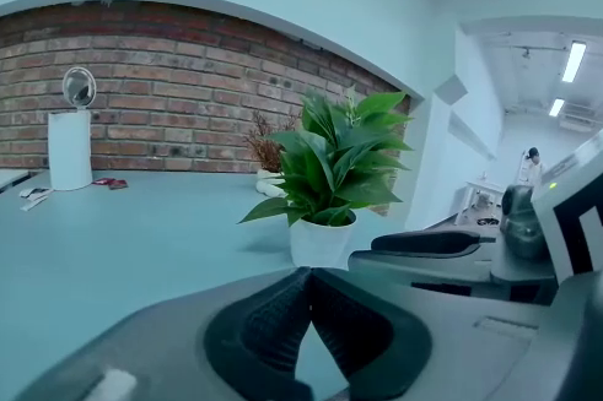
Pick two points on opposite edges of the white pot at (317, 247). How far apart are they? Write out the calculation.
Physical span: about 7.9 cm
Edges: (291, 243), (345, 244)
Span in the image = sqrt((345 - 291)^2 + (244 - 243)^2) = 54 px
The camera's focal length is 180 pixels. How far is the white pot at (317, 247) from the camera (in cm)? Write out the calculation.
Depth = focal length * physical span / span in the image = 180 * 7.9 / 54 = 26.3 cm
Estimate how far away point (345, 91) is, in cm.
94.3
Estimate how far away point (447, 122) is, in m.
1.285
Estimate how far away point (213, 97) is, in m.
0.648
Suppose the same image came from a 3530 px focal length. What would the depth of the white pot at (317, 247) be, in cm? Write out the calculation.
Depth = focal length * physical span / span in the image = 3530 * 7.9 / 54 = 516.4 cm
